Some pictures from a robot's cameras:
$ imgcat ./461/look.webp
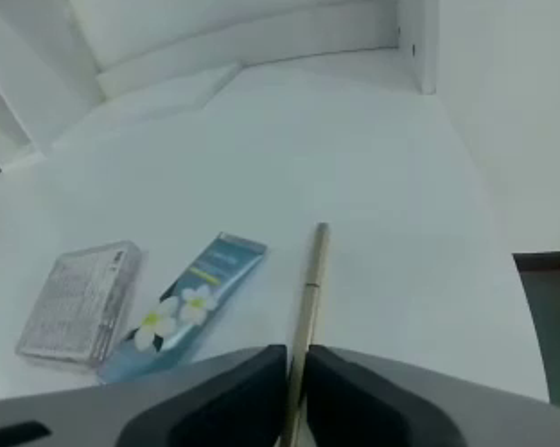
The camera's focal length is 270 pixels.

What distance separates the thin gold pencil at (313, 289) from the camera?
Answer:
In this image, the depth of the thin gold pencil at (313, 289) is roughly 12.9 centimeters.
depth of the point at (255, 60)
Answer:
The point at (255, 60) has a depth from the camera of 46.6 centimeters.
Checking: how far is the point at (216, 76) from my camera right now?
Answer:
The depth of the point at (216, 76) is 44.4 centimeters.
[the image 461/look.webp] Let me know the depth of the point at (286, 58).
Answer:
The point at (286, 58) is at a depth of 45.2 centimeters.
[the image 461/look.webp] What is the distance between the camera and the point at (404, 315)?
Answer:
Relative to the camera, the point at (404, 315) sits at a depth of 11.1 centimeters.
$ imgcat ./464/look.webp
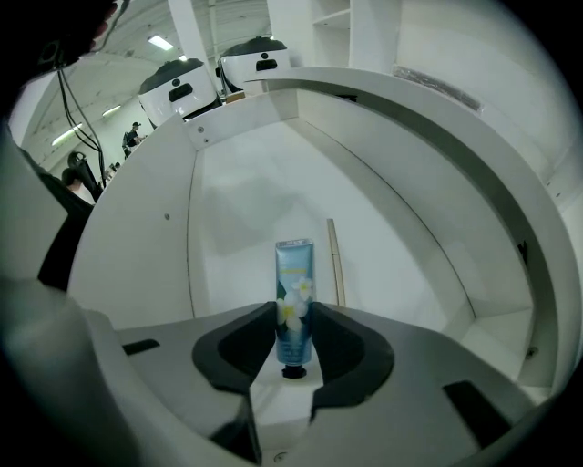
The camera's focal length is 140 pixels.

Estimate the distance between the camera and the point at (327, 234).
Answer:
The point at (327, 234) is at a depth of 14.4 centimeters.
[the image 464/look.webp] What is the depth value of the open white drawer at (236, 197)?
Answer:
Measured from the camera, the open white drawer at (236, 197) is 18.2 centimeters away.
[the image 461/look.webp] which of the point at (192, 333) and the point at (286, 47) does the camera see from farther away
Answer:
When the point at (192, 333) and the point at (286, 47) are compared by camera distance, the farther is the point at (286, 47).
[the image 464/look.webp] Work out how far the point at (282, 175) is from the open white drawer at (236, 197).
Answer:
Measured in 3D, the distance from the point at (282, 175) to the open white drawer at (236, 197) is 7.5 centimeters.
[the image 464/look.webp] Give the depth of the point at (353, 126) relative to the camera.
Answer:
The camera is separated from the point at (353, 126) by 17.7 centimeters.
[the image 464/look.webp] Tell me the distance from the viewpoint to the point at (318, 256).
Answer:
Along the camera's viewing axis, the point at (318, 256) is 13.5 centimeters out.
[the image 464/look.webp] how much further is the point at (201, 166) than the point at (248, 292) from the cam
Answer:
The range offset of the point at (201, 166) beyond the point at (248, 292) is 11.6 centimeters.
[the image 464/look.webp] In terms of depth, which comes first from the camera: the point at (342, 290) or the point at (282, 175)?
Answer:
For the point at (342, 290) versus the point at (282, 175), closer to the camera is the point at (342, 290).
